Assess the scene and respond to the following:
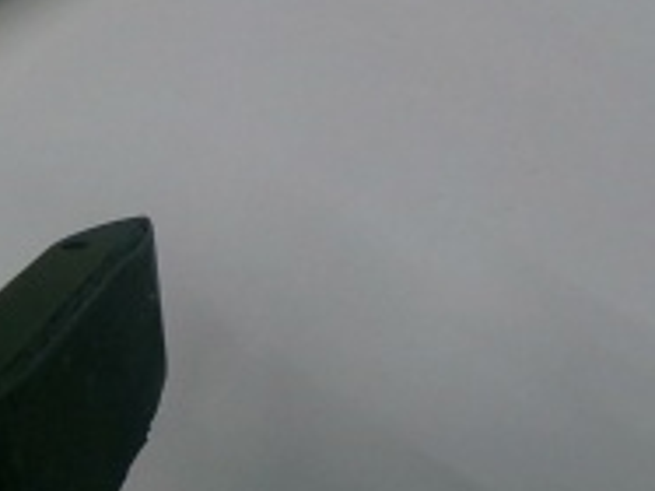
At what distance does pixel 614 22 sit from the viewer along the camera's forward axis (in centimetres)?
20.0

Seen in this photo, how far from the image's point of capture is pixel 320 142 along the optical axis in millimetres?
160

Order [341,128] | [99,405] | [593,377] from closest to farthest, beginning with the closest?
[99,405] → [593,377] → [341,128]

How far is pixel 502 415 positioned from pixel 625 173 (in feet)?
0.232

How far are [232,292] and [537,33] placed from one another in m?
0.110

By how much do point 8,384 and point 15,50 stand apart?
0.116 meters

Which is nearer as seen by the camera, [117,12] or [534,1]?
[117,12]

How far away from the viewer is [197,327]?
13.2 centimetres

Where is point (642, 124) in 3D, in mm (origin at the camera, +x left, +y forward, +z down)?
(-77, 179, -30)

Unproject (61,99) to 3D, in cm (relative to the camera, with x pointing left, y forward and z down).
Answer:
(5.3, 15.6, -2.9)

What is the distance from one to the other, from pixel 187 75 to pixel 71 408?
10.5 centimetres

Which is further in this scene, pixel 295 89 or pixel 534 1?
pixel 534 1

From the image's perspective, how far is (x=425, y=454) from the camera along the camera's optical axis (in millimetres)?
126

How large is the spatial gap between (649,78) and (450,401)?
0.362 ft

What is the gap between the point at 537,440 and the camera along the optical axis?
13.0 centimetres

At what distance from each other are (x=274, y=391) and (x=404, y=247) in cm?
3.9

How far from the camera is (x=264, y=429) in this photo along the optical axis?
0.124 metres

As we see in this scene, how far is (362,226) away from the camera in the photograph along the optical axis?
0.490ft

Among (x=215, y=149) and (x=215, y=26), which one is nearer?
(x=215, y=149)

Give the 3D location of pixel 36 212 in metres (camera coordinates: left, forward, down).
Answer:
(0.051, 0.140, -0.006)

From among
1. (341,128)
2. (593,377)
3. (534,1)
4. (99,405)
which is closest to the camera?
(99,405)

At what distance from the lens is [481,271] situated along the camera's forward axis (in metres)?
0.147

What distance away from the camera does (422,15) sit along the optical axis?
0.189m
